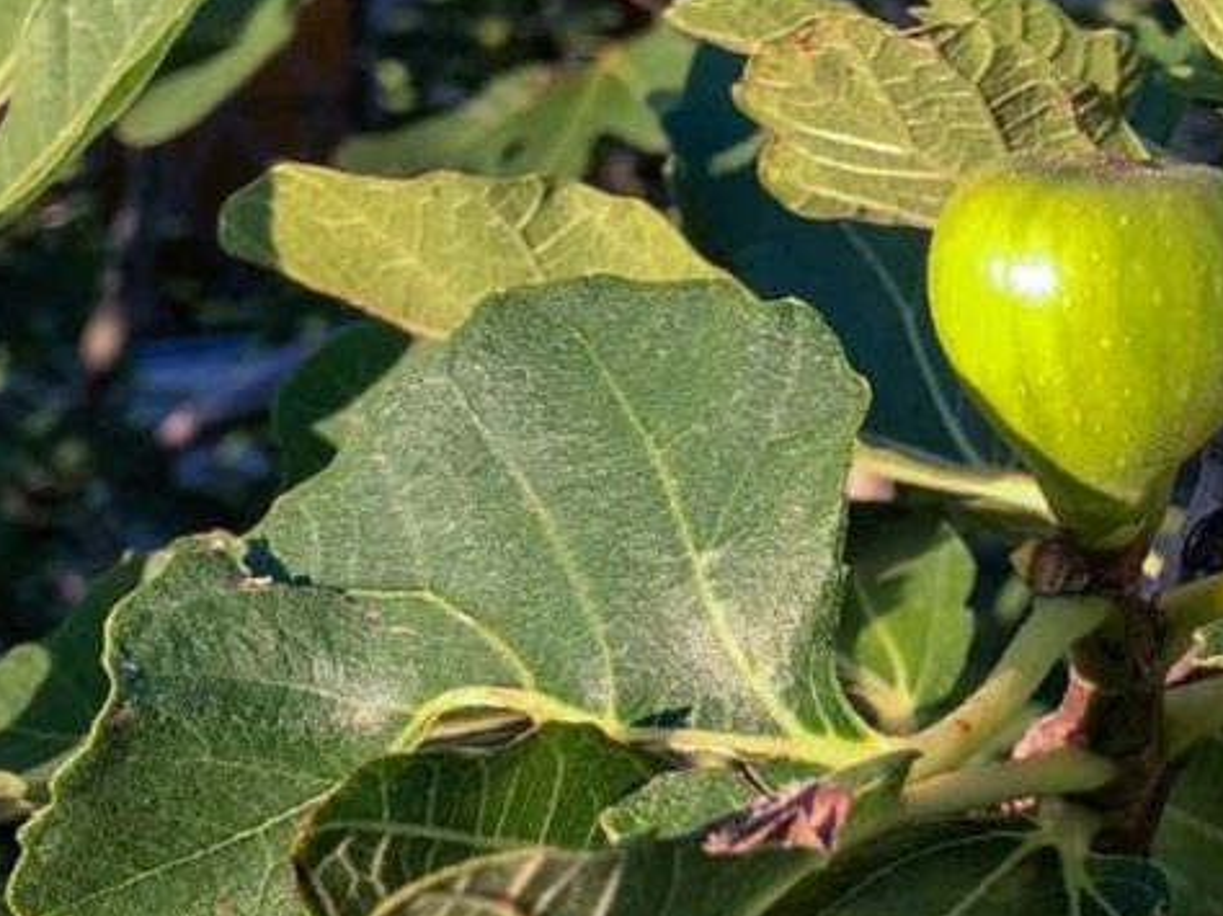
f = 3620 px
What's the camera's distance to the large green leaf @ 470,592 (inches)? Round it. Approximately 14 inches.
